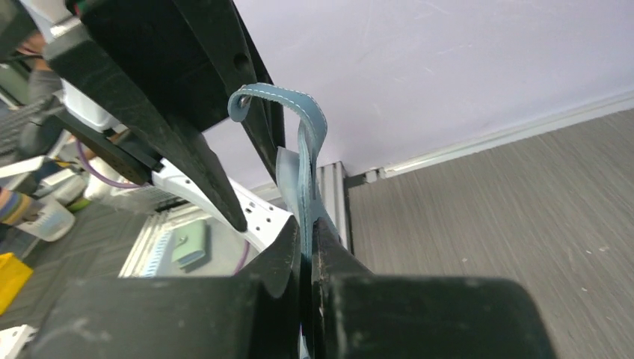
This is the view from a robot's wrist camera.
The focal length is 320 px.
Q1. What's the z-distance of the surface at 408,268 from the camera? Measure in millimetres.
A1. 506 mm

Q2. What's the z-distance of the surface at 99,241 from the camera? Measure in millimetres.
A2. 2620 mm

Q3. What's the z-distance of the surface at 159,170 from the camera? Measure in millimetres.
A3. 405 mm

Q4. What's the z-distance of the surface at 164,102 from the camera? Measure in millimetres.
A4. 164 mm

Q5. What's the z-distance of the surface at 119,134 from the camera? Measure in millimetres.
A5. 400 mm

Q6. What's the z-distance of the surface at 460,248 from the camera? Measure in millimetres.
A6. 494 mm

